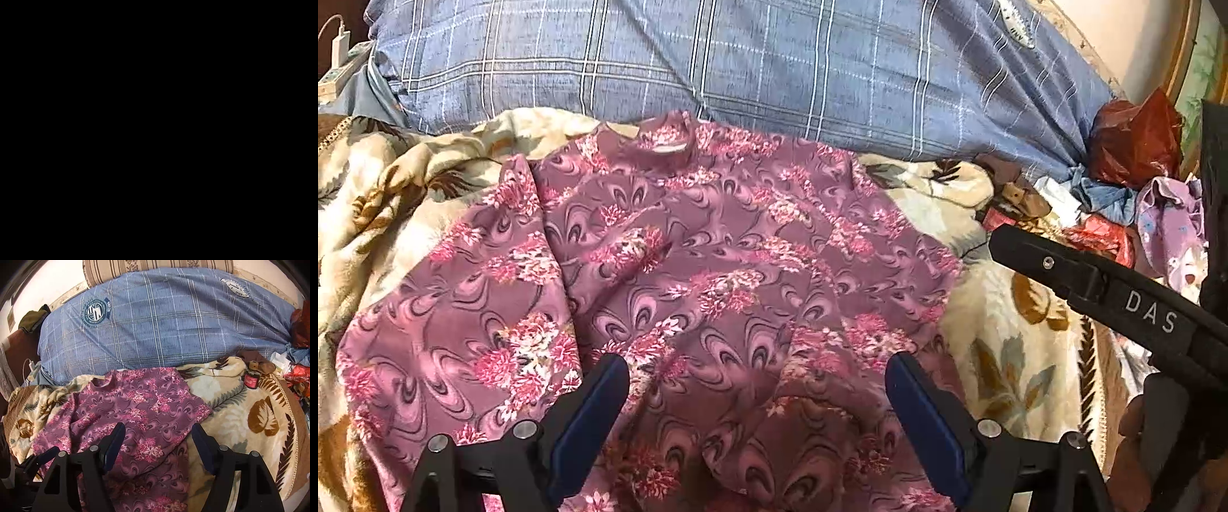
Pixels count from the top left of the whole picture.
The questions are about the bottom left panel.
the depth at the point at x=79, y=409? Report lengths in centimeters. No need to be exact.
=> 31 centimeters
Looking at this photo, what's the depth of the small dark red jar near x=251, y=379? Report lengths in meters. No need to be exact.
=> 0.30 meters
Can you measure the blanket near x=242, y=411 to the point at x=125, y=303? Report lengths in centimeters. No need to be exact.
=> 51 centimeters
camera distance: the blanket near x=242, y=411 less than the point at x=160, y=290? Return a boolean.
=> true
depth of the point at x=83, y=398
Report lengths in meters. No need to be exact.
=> 0.35 meters
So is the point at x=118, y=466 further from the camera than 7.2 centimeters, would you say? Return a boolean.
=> true
